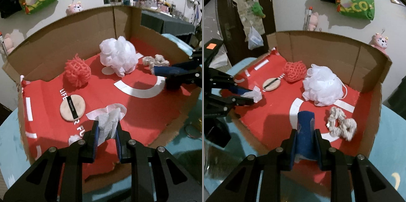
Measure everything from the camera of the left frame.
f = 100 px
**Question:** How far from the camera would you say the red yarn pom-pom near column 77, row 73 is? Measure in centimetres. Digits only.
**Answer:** 15.9

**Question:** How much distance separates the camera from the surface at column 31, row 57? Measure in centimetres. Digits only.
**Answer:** 15.5

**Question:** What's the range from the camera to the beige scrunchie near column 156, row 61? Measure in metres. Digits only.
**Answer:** 0.189

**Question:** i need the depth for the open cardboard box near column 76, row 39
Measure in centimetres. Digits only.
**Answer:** 18.6

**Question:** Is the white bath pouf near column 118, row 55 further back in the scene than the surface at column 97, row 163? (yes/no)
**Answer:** Yes

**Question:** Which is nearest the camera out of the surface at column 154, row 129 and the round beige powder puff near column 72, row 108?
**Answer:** surface at column 154, row 129

